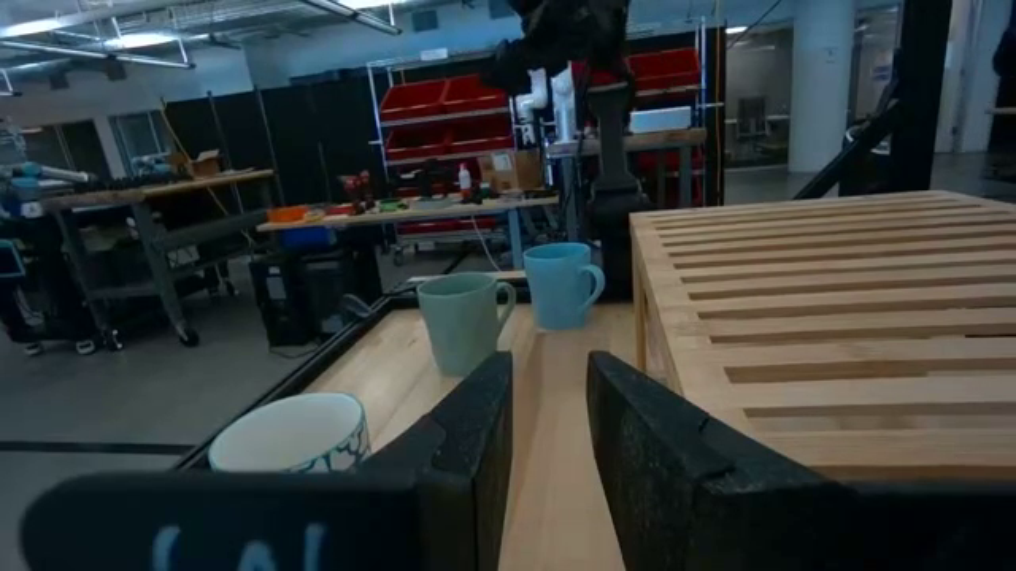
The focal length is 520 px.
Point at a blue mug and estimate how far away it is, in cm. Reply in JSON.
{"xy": [562, 275], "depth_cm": 63.7}
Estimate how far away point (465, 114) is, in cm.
367.7
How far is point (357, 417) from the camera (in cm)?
29.8
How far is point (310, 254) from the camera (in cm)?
312.2
